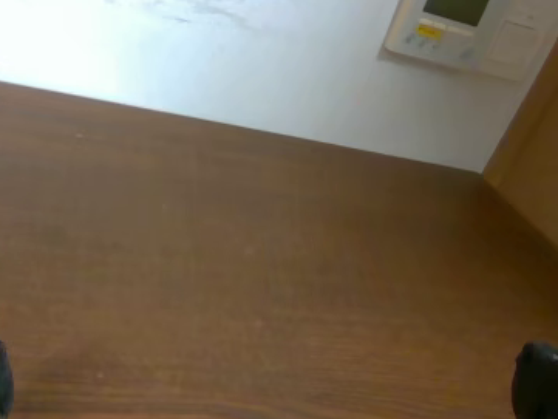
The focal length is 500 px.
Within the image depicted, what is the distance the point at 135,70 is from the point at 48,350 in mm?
385

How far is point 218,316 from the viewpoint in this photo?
35.2cm

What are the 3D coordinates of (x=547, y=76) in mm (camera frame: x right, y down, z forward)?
(370, -184, 696)

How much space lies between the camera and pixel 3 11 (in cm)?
51.3

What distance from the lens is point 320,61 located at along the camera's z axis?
62.6 centimetres

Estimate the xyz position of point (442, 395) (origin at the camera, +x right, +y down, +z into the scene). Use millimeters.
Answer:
(113, 128, 358)

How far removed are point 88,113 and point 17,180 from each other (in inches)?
6.49

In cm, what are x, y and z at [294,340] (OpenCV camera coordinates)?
(1.0, 9.1, 35.5)

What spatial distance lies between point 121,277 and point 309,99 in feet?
1.270

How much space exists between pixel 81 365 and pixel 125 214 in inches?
6.21

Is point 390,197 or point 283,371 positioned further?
point 390,197

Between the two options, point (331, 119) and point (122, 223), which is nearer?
point (122, 223)

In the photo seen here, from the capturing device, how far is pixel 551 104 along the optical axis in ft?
2.259

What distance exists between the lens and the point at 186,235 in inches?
16.42

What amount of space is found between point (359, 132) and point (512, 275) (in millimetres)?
272

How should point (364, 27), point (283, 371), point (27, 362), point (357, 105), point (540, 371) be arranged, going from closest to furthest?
point (540, 371)
point (27, 362)
point (283, 371)
point (364, 27)
point (357, 105)

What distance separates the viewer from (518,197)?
2.349ft

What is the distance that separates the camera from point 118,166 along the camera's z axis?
1.552 feet

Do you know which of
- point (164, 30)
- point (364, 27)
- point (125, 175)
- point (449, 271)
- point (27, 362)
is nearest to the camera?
point (27, 362)

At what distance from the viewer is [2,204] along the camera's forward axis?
37.6cm

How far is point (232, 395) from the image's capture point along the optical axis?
0.301 m

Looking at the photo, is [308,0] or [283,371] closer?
[283,371]

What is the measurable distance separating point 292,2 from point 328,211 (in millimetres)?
253
